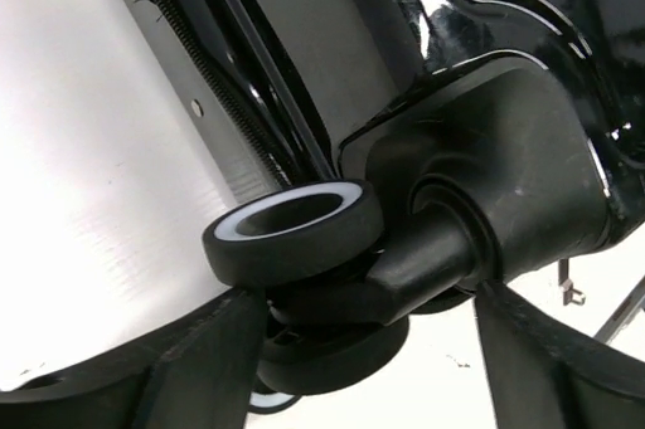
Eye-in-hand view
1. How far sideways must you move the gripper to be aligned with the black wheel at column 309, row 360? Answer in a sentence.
For the fingers to line up with the black wheel at column 309, row 360, the hand should shift 0.016m left.
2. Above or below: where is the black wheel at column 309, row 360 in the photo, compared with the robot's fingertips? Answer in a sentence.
The black wheel at column 309, row 360 appears below the robot's fingertips in the photo.
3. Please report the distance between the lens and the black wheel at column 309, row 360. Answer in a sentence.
The camera is separated from the black wheel at column 309, row 360 by 0.137m.
